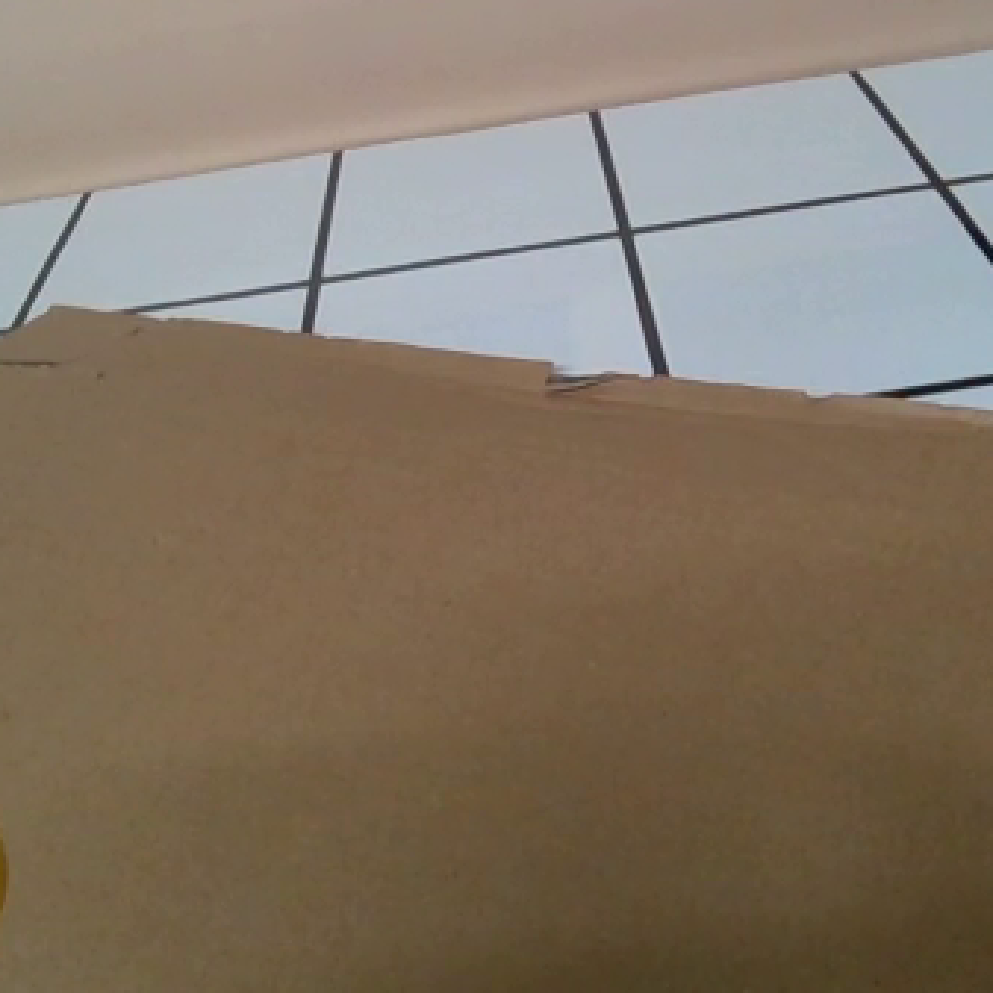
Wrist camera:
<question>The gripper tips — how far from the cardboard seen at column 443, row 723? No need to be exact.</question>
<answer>14 centimeters</answer>
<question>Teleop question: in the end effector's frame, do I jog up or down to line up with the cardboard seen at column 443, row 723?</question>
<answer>down</answer>
